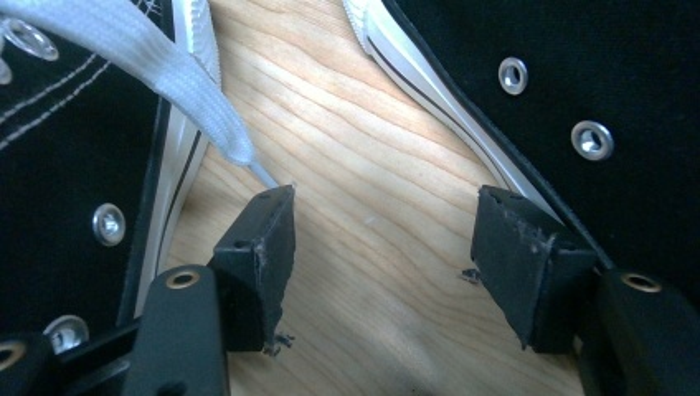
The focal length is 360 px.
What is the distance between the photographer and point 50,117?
6.2 cm

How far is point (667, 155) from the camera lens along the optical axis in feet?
0.173

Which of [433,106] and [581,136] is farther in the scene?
[433,106]

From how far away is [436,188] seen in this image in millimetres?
120

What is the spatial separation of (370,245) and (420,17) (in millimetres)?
67

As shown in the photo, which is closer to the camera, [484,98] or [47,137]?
[47,137]

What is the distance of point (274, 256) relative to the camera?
0.245 feet

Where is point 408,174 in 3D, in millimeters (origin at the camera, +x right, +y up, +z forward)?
(20, 8, 123)

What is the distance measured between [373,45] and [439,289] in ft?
0.302

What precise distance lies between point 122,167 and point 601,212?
99 millimetres

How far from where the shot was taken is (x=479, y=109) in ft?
0.302

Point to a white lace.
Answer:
(164, 75)

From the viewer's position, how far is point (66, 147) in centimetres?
6.5

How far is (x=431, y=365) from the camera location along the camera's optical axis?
0.093 metres

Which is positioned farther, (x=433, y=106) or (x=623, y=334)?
(x=433, y=106)

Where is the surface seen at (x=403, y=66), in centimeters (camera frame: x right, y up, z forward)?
(1.8, 4.4, 12.1)

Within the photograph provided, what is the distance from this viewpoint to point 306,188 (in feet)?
0.395

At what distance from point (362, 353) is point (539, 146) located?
0.219ft
